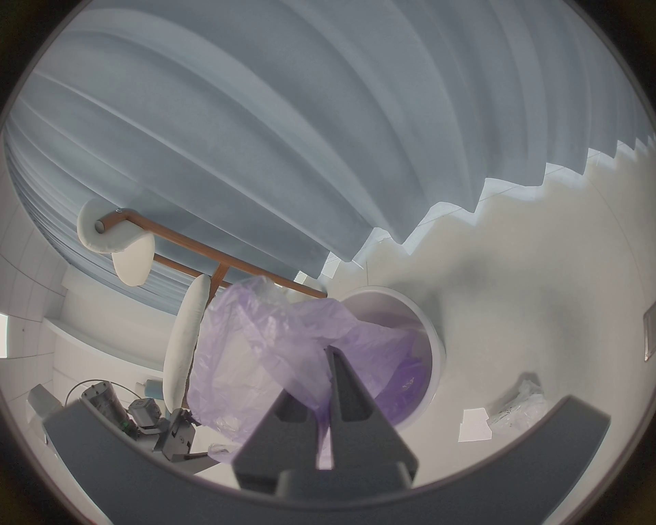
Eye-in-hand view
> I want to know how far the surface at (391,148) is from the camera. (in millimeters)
approximately 322 millimeters
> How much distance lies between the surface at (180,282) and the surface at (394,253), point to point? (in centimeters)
approximately 125 centimeters
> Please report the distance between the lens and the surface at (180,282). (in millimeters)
approximately 943 millimeters
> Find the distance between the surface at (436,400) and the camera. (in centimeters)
approximately 30 centimeters
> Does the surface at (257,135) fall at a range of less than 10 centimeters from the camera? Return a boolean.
false
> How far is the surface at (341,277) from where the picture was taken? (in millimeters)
approximately 665 millimeters
